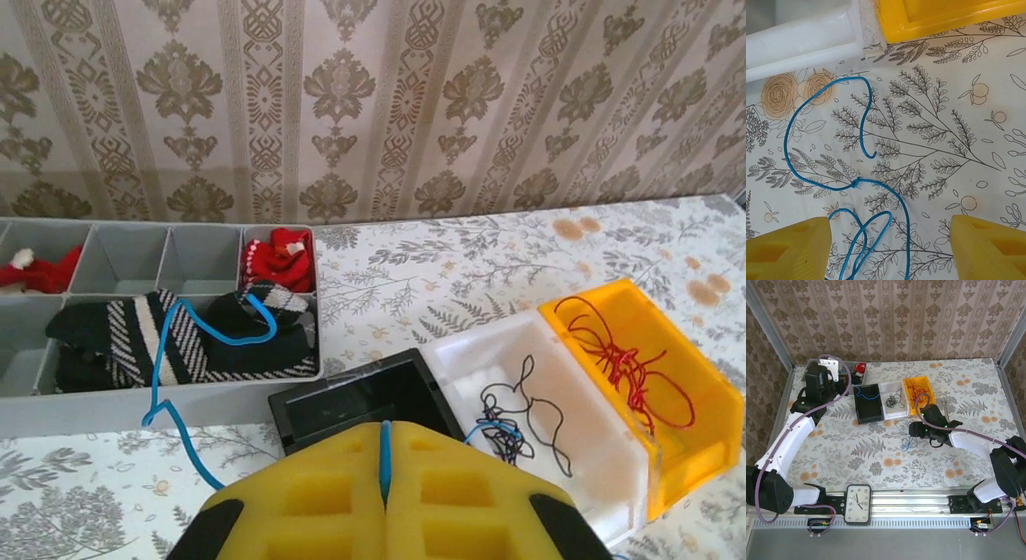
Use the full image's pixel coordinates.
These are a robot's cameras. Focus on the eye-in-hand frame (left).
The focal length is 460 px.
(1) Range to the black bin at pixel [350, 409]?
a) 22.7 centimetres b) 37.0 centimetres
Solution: b
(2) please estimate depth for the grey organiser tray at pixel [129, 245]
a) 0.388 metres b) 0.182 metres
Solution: a
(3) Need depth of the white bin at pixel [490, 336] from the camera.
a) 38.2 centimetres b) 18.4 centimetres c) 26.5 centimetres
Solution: a
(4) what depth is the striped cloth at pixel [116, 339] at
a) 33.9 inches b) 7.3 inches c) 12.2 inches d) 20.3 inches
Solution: c
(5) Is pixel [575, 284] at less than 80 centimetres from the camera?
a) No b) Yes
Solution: b
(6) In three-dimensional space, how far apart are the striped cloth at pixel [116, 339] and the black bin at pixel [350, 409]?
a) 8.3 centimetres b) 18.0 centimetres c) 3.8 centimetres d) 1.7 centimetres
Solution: b
